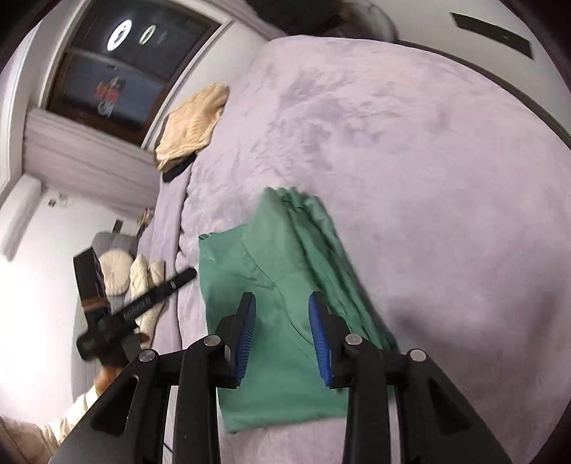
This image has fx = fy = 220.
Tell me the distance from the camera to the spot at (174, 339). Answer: Close to 20.6 inches.
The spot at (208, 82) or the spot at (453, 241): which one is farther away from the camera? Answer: The spot at (208, 82) is further away.
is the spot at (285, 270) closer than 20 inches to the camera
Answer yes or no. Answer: yes
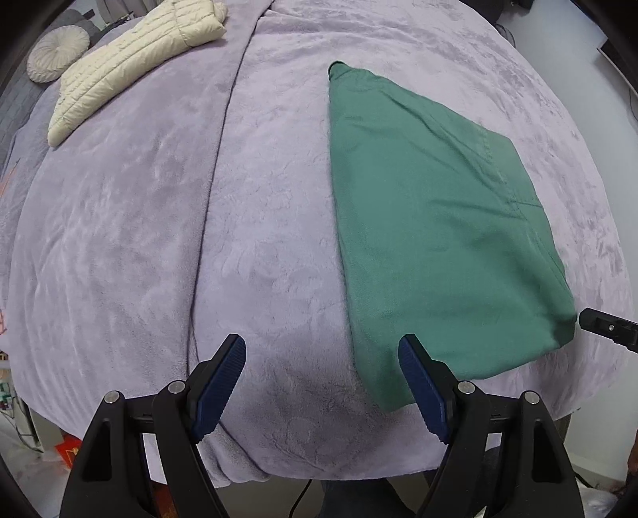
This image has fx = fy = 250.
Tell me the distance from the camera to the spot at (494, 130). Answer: Close to 10.3 inches.
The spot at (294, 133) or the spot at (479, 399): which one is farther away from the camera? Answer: The spot at (294, 133) is further away.
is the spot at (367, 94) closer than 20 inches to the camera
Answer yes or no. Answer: yes
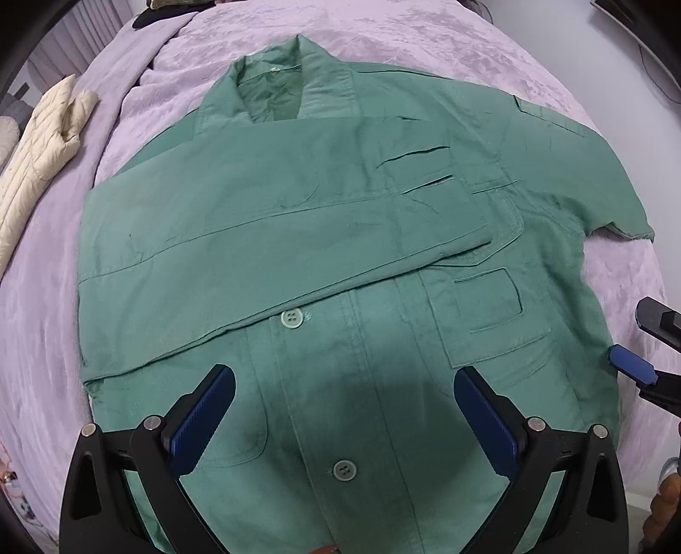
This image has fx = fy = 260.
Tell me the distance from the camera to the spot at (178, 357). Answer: Close to 6.6 inches.
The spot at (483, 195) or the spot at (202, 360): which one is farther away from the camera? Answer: The spot at (483, 195) is further away.
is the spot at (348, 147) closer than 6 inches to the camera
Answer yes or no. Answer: no
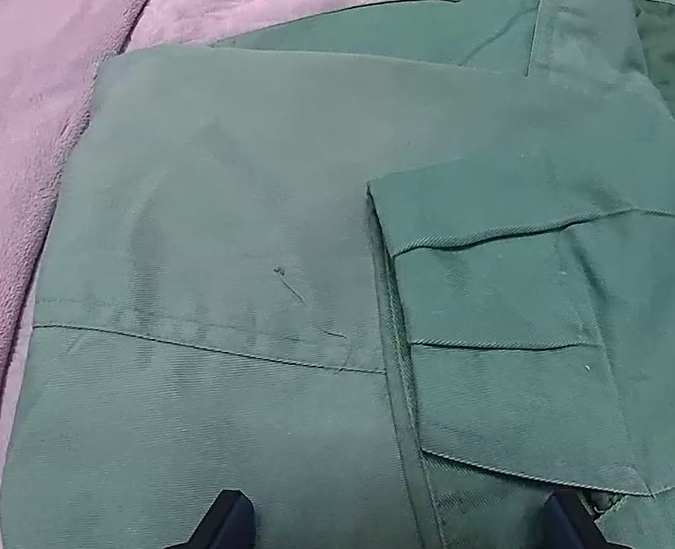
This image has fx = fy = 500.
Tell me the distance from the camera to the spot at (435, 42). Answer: Close to 7.0 inches.
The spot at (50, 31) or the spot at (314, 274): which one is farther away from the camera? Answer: The spot at (50, 31) is further away.
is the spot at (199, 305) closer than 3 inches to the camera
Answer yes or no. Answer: no
